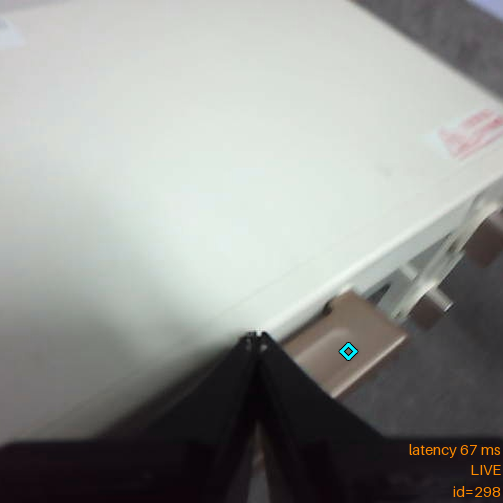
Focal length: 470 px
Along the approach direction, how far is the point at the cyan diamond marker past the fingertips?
About 3 centimeters.
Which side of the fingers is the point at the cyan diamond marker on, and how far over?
3 centimeters to the right.
